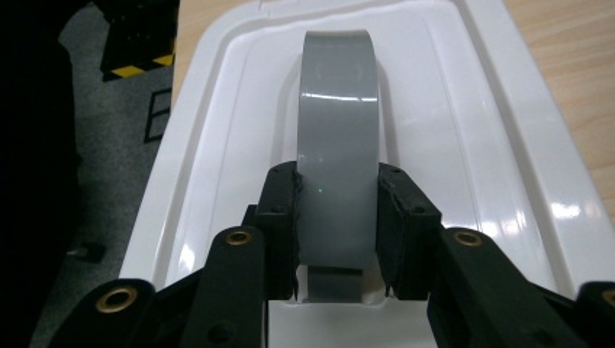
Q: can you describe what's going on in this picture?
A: two black gripper jaws are on either side of a shiny grey, curved object that looks like a roll of tape seen edge-on. under it is a big white plastic lid or tray with a raised rim. a dark grey floor and some dark shapes show on the left.
Q: From this vantage point, how far off is pixel (197,171) in centimeters? Roughly is fine. Just the number.
A: 17
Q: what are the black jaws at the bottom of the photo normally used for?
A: they're used for grabbing and holding objects.
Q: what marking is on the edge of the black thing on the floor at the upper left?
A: yellow and black diagonal stripes
